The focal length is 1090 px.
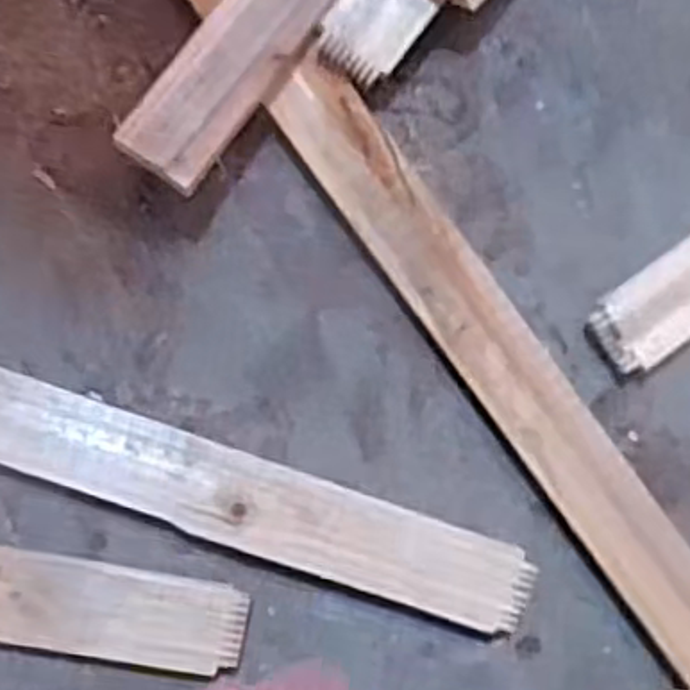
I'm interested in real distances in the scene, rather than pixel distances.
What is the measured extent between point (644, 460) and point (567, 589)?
7.3 cm

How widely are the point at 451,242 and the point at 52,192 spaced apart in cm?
18.9

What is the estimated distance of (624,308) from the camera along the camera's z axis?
1.685ft

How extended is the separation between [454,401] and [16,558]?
0.210 metres

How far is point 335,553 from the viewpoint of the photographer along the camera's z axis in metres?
0.509

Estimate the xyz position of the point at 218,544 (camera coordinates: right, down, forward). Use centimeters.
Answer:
(-5.6, 9.0, 50.9)

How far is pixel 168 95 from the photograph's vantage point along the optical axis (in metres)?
0.487

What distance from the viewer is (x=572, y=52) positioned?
53.3cm

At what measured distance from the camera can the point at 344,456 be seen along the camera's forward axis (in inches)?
20.72

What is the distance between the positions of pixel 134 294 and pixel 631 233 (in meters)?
0.244

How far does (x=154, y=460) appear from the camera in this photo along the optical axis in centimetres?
50.2

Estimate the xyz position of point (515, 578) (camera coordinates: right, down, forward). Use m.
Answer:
(0.081, 0.109, 0.515)

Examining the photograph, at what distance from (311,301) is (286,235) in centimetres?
3.4

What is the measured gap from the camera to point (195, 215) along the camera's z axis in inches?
20.50

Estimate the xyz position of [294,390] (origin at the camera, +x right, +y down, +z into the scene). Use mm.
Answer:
(-23, 21, 522)

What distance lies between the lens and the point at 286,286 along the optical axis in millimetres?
524

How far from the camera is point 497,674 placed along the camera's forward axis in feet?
1.736

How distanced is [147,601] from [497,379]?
0.617ft
